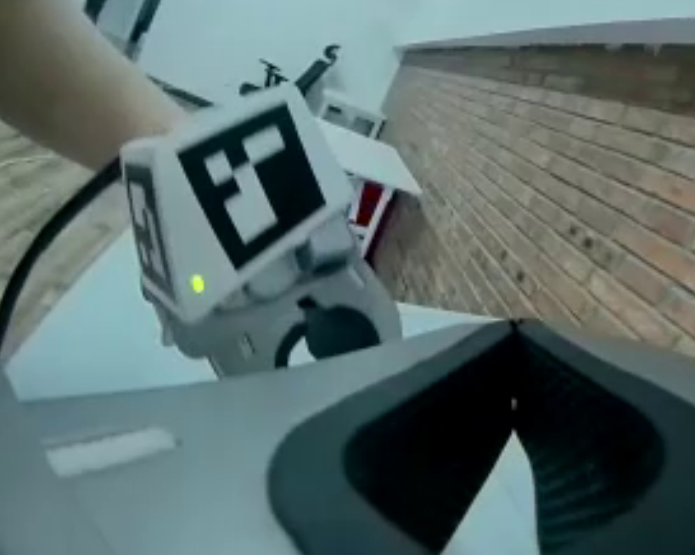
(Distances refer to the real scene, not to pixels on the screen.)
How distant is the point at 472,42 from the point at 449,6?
68.9 cm

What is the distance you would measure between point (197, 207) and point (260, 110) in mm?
43

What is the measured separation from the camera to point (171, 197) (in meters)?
0.14

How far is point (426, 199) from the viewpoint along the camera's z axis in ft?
6.07

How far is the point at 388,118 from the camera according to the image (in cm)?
333.8

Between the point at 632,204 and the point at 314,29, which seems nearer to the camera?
the point at 632,204

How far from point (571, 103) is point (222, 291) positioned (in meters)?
1.02

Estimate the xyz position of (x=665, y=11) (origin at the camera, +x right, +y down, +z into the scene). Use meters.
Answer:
(0.529, -0.450, 0.399)

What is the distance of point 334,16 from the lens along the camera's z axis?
3580 millimetres

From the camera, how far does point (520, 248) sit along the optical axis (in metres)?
1.00

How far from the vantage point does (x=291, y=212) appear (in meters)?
0.17

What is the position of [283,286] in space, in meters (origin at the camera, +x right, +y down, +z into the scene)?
(-0.028, 0.004, 0.190)

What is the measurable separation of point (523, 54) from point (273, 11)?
344.6cm

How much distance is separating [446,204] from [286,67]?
10.272ft

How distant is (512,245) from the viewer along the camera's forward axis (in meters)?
1.03

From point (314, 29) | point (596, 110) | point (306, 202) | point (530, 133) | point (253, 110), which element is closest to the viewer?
point (253, 110)

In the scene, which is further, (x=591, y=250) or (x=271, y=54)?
(x=271, y=54)

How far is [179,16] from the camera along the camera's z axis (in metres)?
3.76

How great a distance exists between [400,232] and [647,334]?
1.66 meters

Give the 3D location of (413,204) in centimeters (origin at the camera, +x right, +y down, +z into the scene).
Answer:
(33.2, -37.1, 203.8)

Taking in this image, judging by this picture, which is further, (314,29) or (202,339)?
(314,29)

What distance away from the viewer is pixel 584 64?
79.2 centimetres

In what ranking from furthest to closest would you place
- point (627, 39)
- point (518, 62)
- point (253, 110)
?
point (518, 62) > point (627, 39) > point (253, 110)
